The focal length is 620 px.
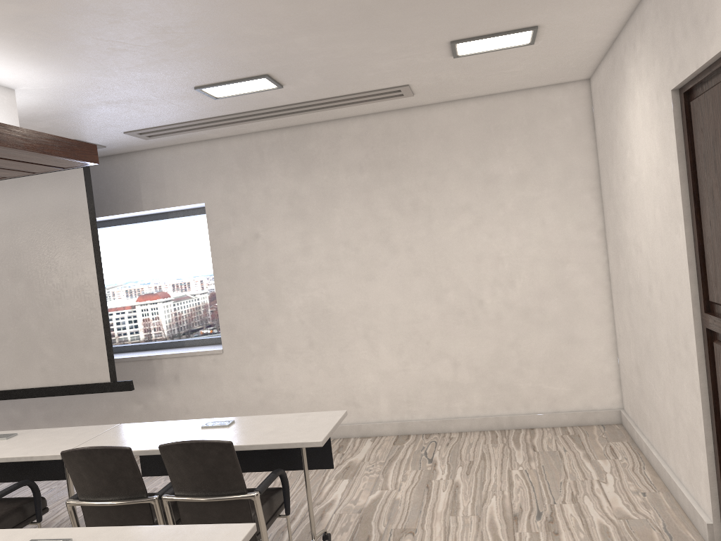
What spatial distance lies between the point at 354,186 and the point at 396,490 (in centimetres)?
267

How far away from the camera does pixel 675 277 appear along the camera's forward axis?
340 centimetres

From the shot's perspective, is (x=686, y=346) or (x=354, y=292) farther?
(x=354, y=292)

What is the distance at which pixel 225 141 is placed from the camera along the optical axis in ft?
19.4

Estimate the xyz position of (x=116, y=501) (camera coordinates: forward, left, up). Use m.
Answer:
(3.04, 1.19, -1.12)

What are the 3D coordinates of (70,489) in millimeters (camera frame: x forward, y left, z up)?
(3801, 1768, -1329)

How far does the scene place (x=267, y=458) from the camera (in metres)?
3.82

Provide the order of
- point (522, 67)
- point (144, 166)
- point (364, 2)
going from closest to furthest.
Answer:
point (364, 2) → point (522, 67) → point (144, 166)

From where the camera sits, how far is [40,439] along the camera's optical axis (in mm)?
3874

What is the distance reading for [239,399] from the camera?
19.8 feet

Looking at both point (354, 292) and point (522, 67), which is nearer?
point (522, 67)

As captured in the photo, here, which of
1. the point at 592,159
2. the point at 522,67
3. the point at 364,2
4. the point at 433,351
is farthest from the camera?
the point at 433,351

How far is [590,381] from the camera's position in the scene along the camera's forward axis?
538 centimetres

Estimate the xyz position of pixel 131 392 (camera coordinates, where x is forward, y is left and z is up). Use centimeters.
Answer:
(627, 230, -122)

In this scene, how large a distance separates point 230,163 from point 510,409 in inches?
135

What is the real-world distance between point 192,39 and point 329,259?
2778 mm

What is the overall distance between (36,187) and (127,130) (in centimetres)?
115

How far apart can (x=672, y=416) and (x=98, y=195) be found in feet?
17.6

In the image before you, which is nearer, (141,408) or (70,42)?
(70,42)

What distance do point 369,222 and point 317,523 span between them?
2670 mm

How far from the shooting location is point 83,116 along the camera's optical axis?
15.1 ft

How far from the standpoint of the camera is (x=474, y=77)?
4772mm

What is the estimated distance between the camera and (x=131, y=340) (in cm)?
670
